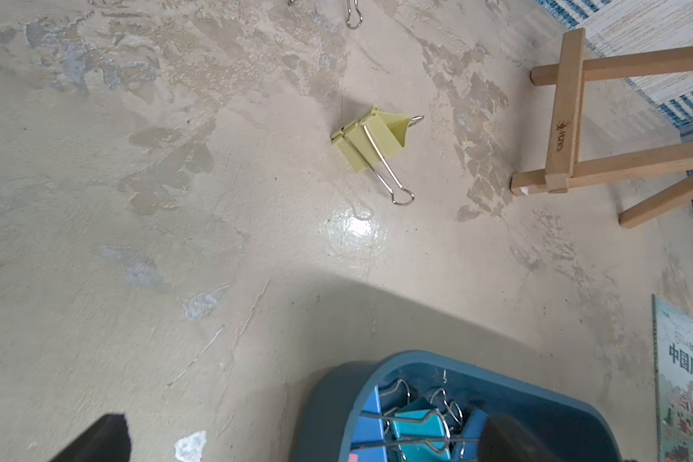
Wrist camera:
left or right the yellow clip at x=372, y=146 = Right
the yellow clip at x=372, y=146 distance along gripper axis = 0.20 metres
